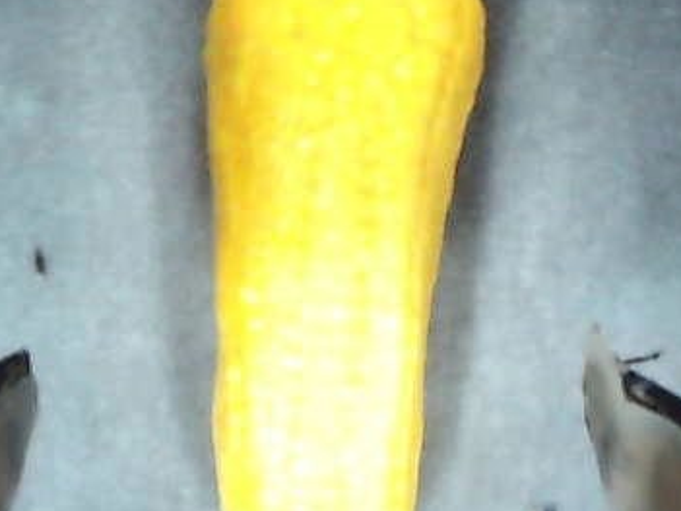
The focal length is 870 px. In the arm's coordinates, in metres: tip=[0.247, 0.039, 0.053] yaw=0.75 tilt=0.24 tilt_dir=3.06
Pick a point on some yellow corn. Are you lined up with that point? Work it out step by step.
Yellow corn: pixel (332, 271)
Where the gripper would land: (345, 360)
Offset right in the image: about -0.002 m
Offset up in the image: about 0.015 m
Image right, in the arm's axes = (cos(yaw), sin(yaw)) = (cos(0.75), sin(0.75)) = (0.732, 0.682)
Image up, in the arm's axes = (-sin(yaw), cos(yaw)) = (-0.682, 0.732)
Move = offset right * image right + offset up * image up = -0.002 * (0.732, 0.682) + 0.015 * (-0.682, 0.732) = (-0.012, 0.010) m
Goal = tip + move = (0.247, 0.039) + (-0.012, 0.010) = (0.235, 0.049) m
Length of the move = sqrt((-0.012)^2 + 0.010^2) = 0.016 m
Lined up (within 0.02 m)? 0.016 < 0.02, so yes
